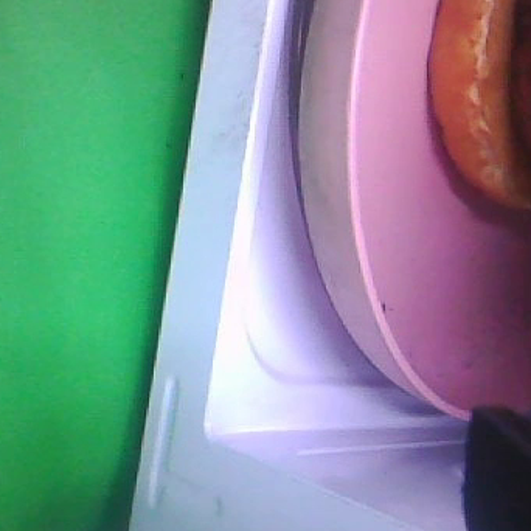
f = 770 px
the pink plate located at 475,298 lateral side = Right.
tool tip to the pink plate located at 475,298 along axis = 0.178 m.
